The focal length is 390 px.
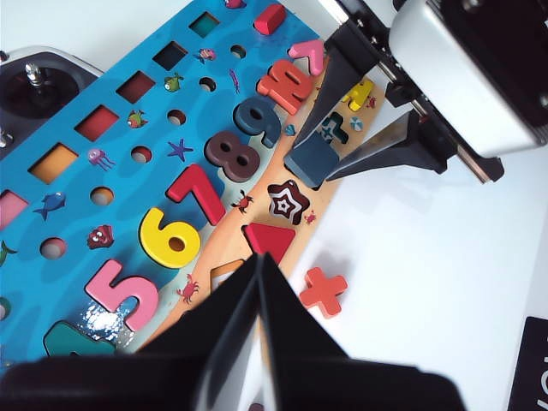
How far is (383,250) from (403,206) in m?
0.05

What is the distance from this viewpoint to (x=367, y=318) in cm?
29.1

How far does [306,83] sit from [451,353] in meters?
0.25

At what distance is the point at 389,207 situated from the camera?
1.122 feet

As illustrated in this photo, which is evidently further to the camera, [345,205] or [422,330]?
[345,205]

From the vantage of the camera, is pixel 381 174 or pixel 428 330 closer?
pixel 428 330

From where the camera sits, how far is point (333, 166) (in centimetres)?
24.4

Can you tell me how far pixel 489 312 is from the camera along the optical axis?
1.012ft

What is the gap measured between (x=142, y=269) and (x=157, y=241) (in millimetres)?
20

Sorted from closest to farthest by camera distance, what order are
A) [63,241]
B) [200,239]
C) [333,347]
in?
1. [333,347]
2. [63,241]
3. [200,239]

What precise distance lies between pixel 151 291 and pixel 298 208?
0.13 metres

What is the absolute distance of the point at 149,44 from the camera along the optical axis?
0.30 metres

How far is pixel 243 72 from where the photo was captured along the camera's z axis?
32.9 centimetres

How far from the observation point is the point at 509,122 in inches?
4.81

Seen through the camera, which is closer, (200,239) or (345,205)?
(200,239)

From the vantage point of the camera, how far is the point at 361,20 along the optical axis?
200 millimetres

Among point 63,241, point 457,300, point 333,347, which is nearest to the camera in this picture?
point 333,347

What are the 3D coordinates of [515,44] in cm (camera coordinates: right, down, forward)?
(7.1, -4.9, 11.7)

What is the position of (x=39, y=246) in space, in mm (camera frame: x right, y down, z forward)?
(-143, 24, 232)

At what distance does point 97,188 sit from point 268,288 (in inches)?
8.03

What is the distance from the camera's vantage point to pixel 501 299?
0.32 metres

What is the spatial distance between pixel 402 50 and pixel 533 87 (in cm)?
4.3

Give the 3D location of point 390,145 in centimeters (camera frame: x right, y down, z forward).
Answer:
(6.5, -3.6, 23.0)
